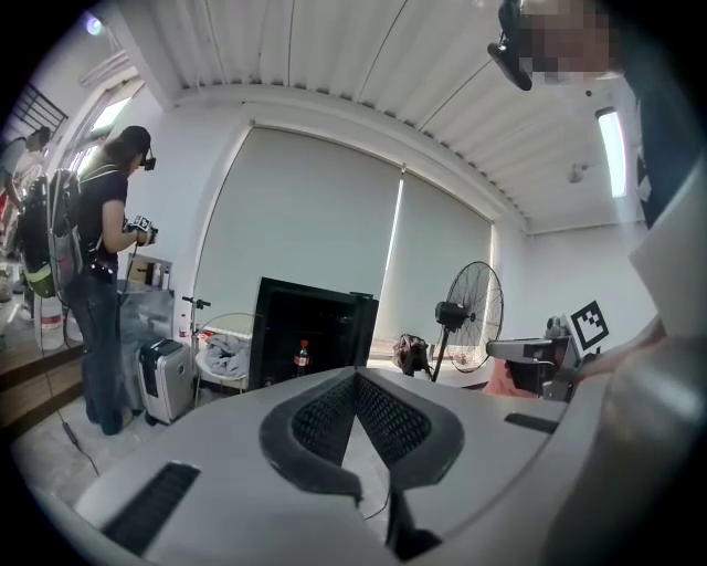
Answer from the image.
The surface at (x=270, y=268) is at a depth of 1.37 m.
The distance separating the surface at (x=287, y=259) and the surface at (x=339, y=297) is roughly 1.02 m.
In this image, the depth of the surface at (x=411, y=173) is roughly 1.73 m.
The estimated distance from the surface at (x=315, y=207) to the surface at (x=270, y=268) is 0.70 m.
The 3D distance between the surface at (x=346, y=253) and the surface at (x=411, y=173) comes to 1.30 m.
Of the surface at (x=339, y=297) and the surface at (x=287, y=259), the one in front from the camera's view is the surface at (x=339, y=297).
